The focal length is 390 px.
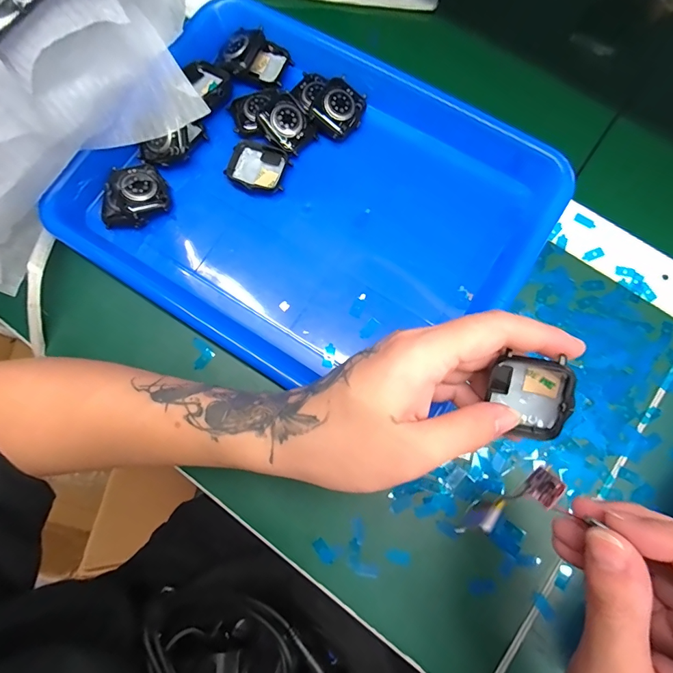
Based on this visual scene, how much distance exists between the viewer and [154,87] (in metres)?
0.287

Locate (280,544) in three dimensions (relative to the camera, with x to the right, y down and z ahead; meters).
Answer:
(-0.037, 0.139, 0.262)

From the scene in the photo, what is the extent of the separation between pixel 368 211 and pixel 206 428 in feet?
0.670

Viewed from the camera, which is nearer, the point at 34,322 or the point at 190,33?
the point at 34,322

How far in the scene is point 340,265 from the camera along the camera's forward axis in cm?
30.1

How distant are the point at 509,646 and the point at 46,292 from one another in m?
0.399

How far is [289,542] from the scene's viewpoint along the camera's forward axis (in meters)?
0.263

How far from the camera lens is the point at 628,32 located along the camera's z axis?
0.837 metres

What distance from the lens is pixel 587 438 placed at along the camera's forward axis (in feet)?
0.899

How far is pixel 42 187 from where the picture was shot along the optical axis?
285 mm

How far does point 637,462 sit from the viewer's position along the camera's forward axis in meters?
0.270

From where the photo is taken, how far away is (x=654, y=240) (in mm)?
1078

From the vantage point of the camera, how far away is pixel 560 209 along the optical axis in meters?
0.280

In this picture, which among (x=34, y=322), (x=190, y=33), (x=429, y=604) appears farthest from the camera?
(x=190, y=33)

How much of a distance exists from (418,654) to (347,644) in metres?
0.086

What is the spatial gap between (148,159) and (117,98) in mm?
44

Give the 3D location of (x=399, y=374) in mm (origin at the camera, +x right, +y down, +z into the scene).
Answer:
(27, 16, 166)

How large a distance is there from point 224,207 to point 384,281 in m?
0.141

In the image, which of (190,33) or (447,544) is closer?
(447,544)

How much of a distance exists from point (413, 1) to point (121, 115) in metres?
0.277

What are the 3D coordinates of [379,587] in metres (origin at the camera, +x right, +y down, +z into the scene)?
(0.029, 0.167, 0.260)

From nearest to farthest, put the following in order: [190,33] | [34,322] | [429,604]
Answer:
[429,604] < [34,322] < [190,33]

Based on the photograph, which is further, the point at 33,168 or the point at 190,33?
the point at 190,33
